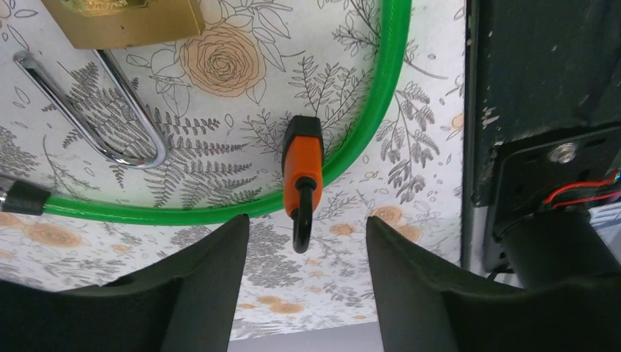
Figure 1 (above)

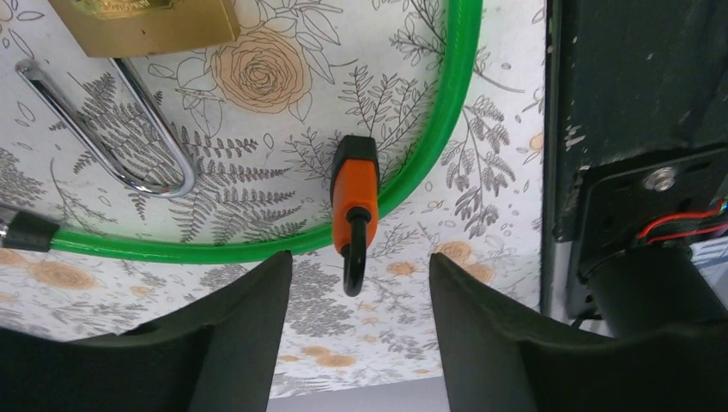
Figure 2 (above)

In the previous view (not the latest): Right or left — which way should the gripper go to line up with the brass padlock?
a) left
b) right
a)
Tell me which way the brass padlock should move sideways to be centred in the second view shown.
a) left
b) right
b)
